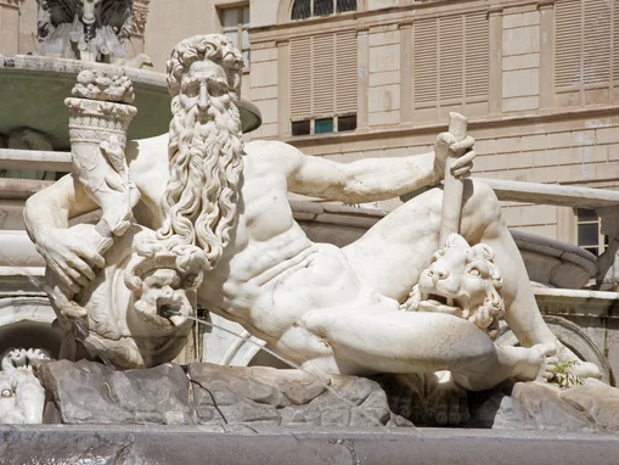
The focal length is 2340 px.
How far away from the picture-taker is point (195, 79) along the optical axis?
7635 mm

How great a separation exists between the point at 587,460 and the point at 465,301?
1.18 meters

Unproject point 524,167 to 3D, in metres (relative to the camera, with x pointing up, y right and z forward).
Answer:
(1.07, 3.53, 38.35)

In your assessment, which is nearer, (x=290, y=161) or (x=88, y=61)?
(x=290, y=161)

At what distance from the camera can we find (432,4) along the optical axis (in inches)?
1584

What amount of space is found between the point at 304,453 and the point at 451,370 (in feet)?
4.10

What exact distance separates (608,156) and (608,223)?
2331 centimetres

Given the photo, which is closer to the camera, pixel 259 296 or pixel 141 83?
pixel 259 296

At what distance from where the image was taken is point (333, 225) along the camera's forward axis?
12148 millimetres

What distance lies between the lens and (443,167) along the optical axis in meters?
8.13

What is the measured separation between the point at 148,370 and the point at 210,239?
1.72 ft

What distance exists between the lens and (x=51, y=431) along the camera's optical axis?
5.94 m

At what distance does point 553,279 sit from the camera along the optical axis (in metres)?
14.1

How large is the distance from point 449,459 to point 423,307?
52.1 inches

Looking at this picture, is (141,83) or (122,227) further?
(141,83)

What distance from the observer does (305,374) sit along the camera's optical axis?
7.45 metres

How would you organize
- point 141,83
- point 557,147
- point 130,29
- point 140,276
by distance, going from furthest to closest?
point 557,147 → point 130,29 → point 141,83 → point 140,276

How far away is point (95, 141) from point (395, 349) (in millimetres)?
1196

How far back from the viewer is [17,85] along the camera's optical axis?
14.0 m

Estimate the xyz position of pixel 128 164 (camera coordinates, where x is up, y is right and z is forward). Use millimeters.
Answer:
(221, -592, 7636)

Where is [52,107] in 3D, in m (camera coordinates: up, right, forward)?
(0.77, -1.59, 14.47)

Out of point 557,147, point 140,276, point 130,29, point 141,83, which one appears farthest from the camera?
point 557,147

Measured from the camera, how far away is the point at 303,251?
7.79 meters
